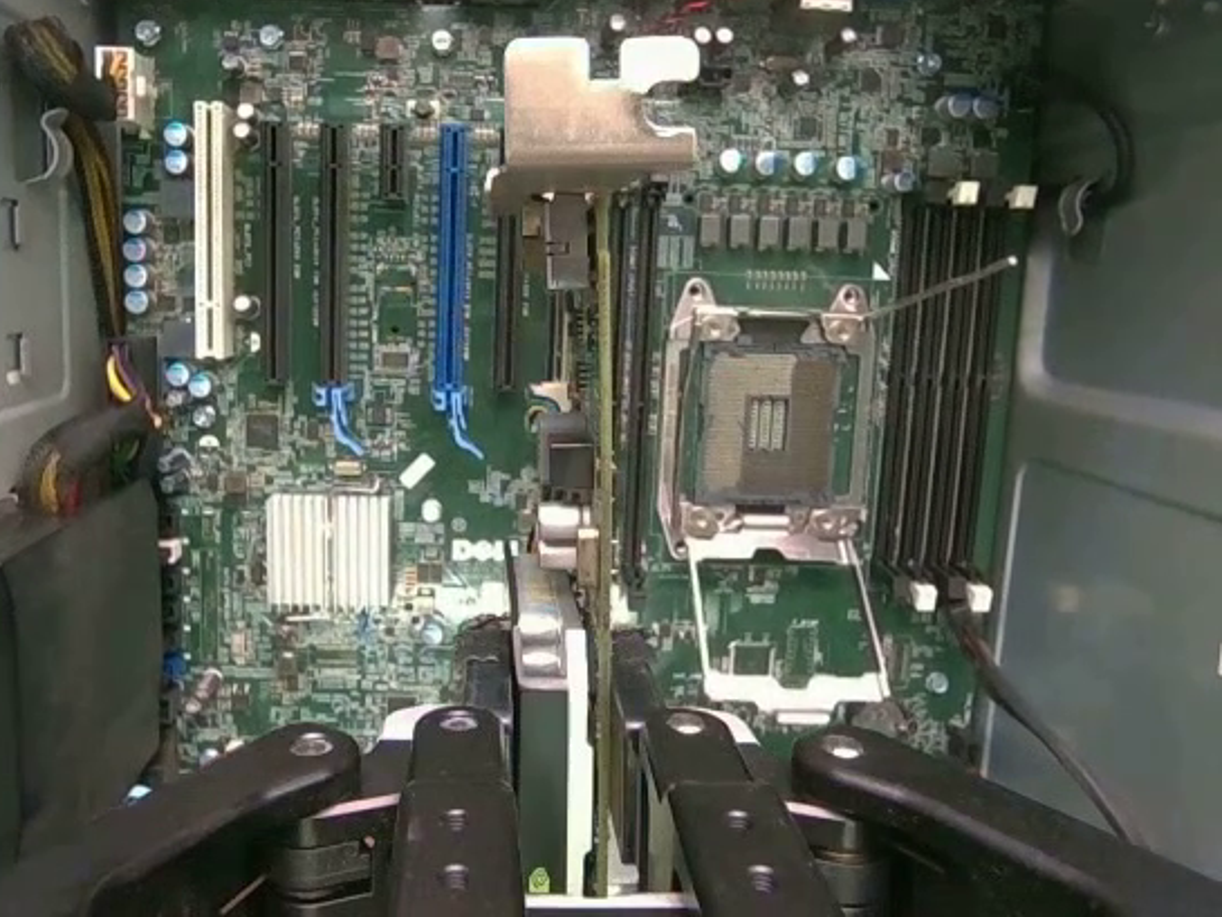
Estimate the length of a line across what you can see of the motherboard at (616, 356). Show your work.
True span ≈ 30.5 cm
Endpoints: (162, 366), (1009, 348)
Span in the image = √((1009 - 162)² + (366 - 348)²) = 847 px
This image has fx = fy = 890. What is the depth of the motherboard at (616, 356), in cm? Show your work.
Distance = focal length × true span / span in the image = 890 × 30.5 / 847 = 32.0 cm
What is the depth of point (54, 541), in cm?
22.9
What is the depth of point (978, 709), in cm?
33.6
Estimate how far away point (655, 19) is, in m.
0.30
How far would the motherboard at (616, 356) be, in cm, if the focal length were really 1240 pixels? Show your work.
Distance = focal length × true span / span in the image = 1240 × 30.5 / 847 = 44.7 cm
